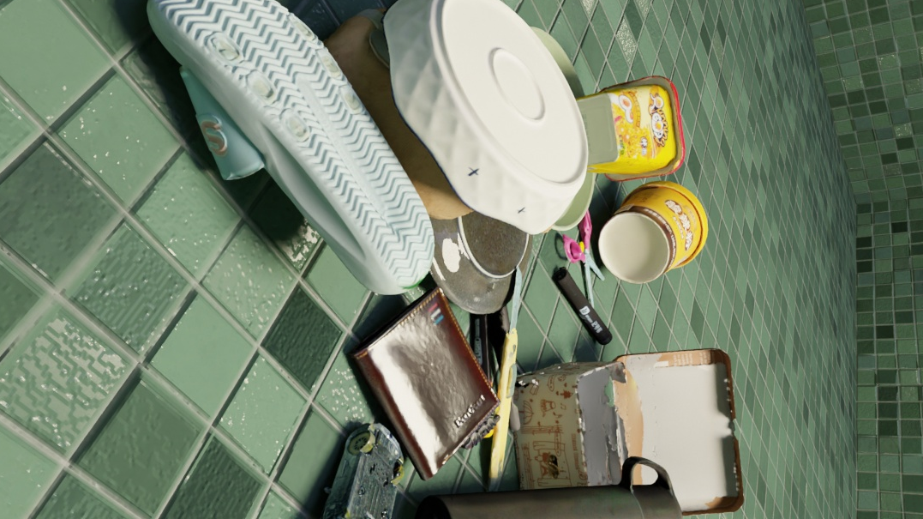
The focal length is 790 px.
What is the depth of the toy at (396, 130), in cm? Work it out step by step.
Edges: (350, 17), (441, 220)
Real span across the line of sight: about 17.3 cm
Apparent span = sqrt((441 - 350)^2 + (220 - 17)^2) = 222 px
Depth = focal length * real span / apparent span = 790 * 17.3 / 222 = 61.6 cm
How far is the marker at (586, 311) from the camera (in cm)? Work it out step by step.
Edges: (555, 268), (607, 344)
Real span across the line of sight: about 10.7 cm
Apparent span = sqrt((607 - 555)^2 + (344 - 268)^2) = 92 px
Depth = focal length * real span / apparent span = 790 * 10.7 / 92 = 91.9 cm
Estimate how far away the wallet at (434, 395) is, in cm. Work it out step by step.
Edges: (395, 321), (466, 447)
Real span across the line of sight: about 11.6 cm
Apparent span = sqrt((466 - 395)^2 + (447 - 321)^2) = 145 px
Depth = focal length * real span / apparent span = 790 * 11.6 / 145 = 63.2 cm
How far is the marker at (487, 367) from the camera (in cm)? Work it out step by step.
Edges: (478, 314), (489, 438)
Real span across the line of sight: about 11.4 cm
Apparent span = sqrt((489 - 478)^2 + (438 - 314)^2) = 124 px
Depth = focal length * real span / apparent span = 790 * 11.4 / 124 = 72.6 cm
